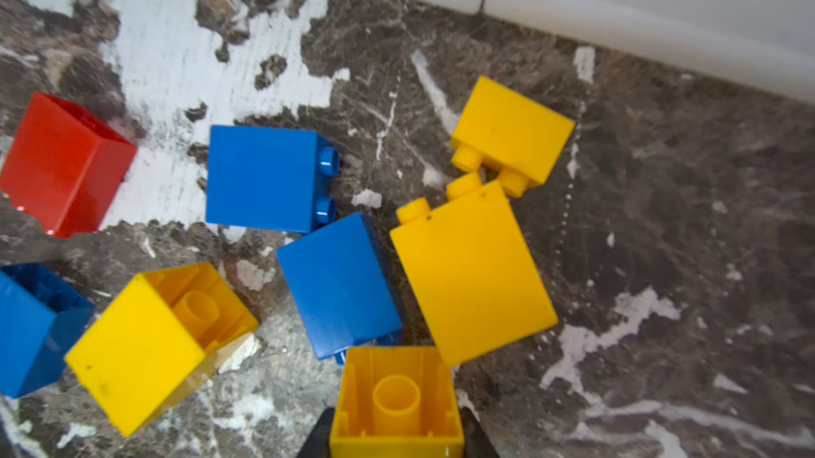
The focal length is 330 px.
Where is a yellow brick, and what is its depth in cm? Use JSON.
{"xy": [510, 135], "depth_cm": 10.1}
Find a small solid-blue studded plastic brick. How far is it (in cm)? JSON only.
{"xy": [271, 168], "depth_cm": 11.1}
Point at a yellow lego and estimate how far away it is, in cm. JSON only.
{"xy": [176, 322], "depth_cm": 10.1}
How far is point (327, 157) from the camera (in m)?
0.111
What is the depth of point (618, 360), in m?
0.115
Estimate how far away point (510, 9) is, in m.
0.086
